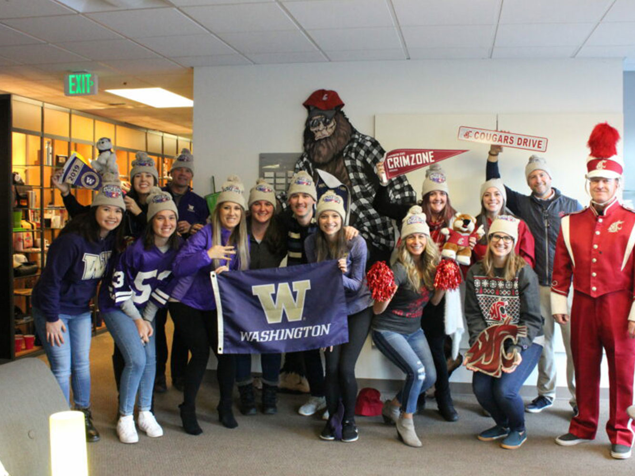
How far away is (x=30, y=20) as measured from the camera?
415 cm

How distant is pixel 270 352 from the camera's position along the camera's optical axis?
383cm

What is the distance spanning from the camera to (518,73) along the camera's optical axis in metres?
4.83

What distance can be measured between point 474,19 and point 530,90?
3.73 feet

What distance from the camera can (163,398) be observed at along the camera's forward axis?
4.65 m

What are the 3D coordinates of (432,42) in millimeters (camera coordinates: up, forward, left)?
(1400, 4460, -826)

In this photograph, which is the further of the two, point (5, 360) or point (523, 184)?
point (5, 360)

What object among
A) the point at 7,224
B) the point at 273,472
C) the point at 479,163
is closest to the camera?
the point at 273,472

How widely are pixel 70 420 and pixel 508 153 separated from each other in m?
4.10

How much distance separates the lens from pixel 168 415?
13.9 feet

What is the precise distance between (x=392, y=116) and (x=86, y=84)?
2.76m

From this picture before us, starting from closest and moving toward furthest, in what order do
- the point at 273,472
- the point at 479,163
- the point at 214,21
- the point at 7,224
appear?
the point at 273,472, the point at 214,21, the point at 479,163, the point at 7,224

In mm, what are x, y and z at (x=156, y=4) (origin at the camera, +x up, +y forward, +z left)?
(1410, 3801, 970)

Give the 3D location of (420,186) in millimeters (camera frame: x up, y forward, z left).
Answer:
(408, 4917, -816)

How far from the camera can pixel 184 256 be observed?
145 inches

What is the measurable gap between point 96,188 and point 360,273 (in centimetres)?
201

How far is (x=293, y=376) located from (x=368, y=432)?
1.01 m

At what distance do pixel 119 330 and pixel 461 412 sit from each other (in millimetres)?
2350

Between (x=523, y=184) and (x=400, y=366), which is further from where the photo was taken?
(x=523, y=184)

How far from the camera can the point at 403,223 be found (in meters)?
3.80

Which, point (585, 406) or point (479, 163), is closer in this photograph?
point (585, 406)

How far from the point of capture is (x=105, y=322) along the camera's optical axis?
12.3 ft

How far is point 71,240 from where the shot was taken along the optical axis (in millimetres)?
3538
